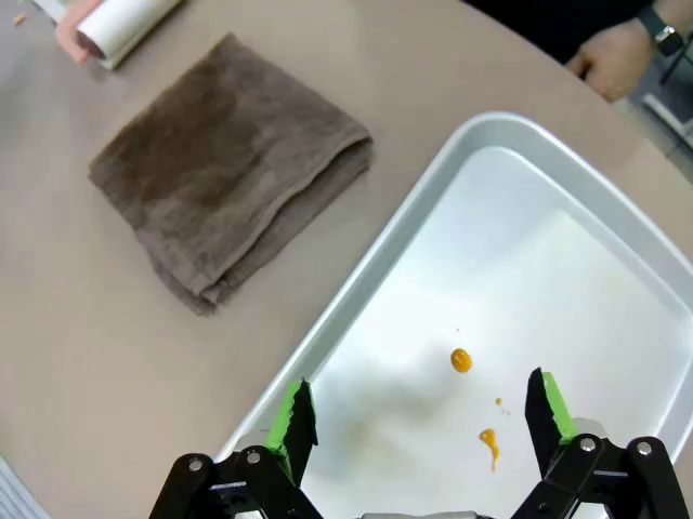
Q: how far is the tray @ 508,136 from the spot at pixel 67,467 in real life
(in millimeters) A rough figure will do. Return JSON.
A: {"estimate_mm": 419}
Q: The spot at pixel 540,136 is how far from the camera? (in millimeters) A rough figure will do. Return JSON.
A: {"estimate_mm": 238}
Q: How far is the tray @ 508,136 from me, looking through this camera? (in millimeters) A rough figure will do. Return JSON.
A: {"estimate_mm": 252}
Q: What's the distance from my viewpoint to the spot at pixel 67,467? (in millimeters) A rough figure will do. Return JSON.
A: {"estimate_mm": 231}
